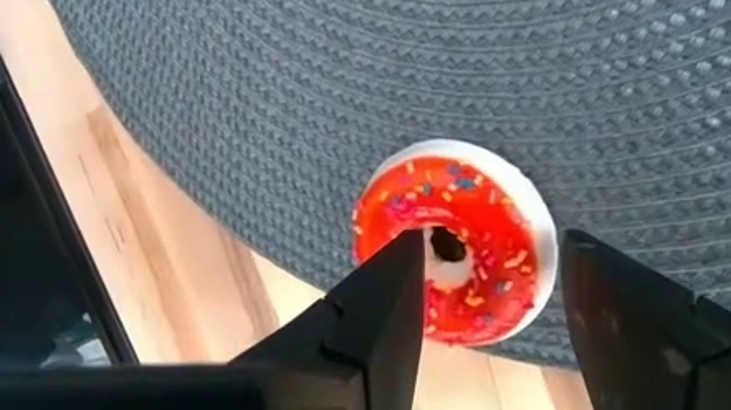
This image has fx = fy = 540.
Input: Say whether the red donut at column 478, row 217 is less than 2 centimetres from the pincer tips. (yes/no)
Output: yes
